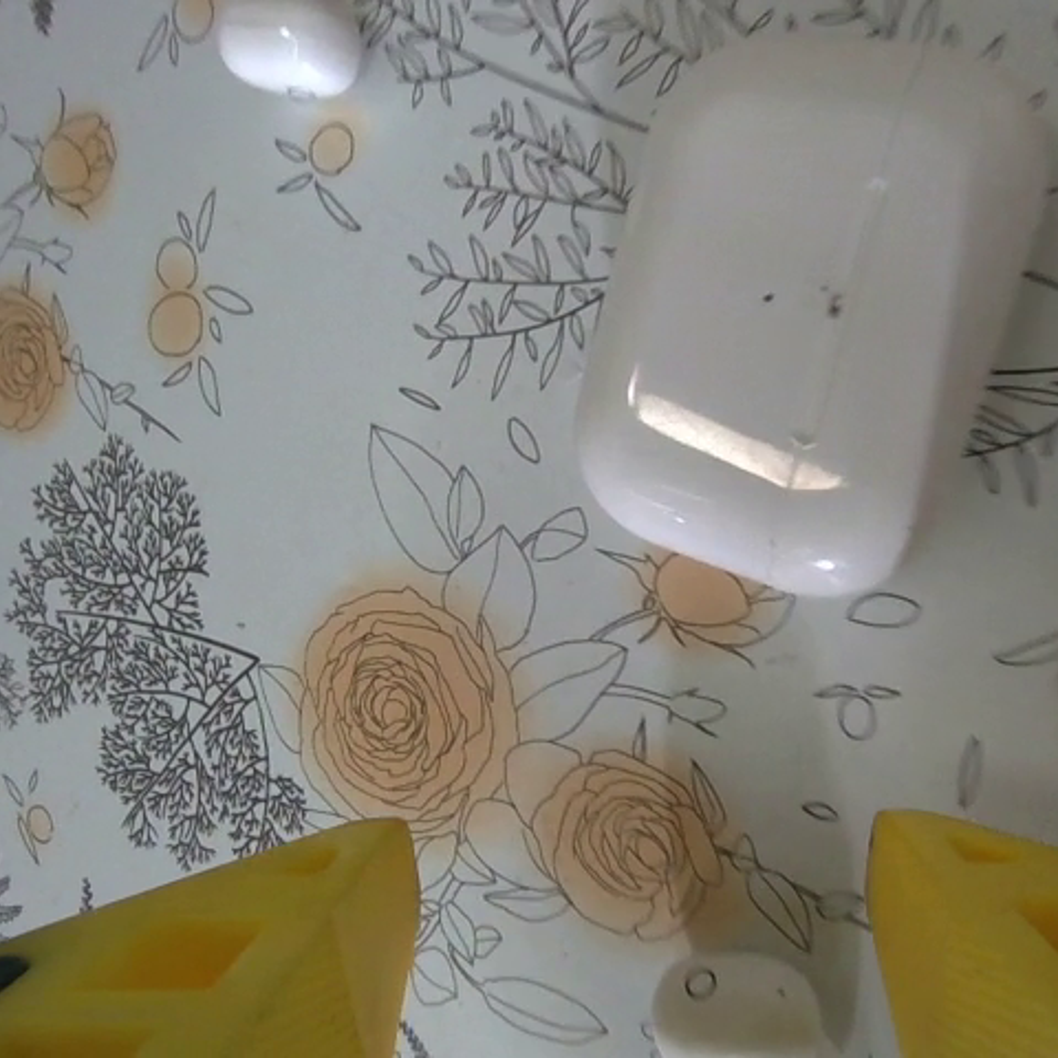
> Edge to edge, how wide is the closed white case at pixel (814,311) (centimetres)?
4.3 cm
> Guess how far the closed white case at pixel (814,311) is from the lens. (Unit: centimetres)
8.7 cm
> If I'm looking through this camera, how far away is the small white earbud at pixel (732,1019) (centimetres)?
10.3 cm
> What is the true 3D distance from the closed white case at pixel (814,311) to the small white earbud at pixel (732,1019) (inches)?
3.3 in
